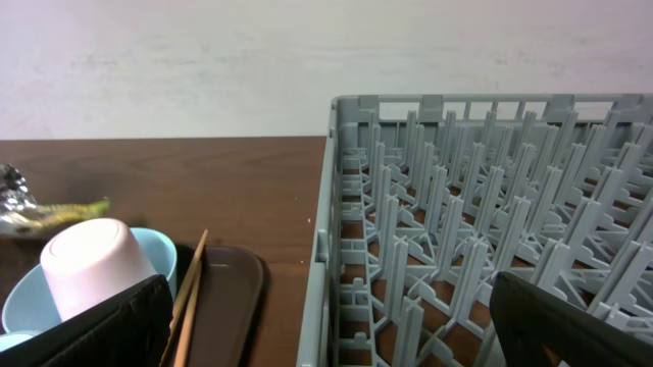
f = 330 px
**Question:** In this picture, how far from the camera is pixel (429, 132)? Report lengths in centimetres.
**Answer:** about 49.7 cm

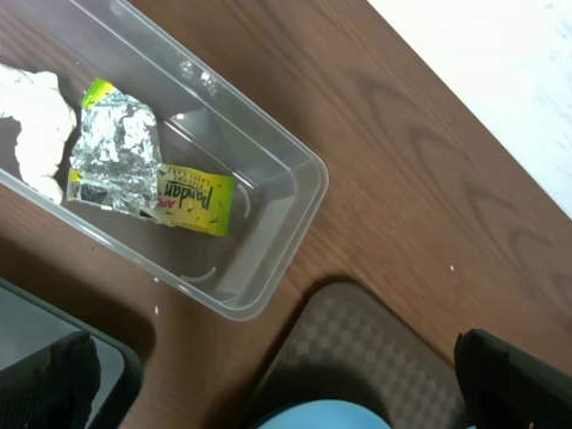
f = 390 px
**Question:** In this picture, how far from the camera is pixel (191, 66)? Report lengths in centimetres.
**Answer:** about 26.0 cm

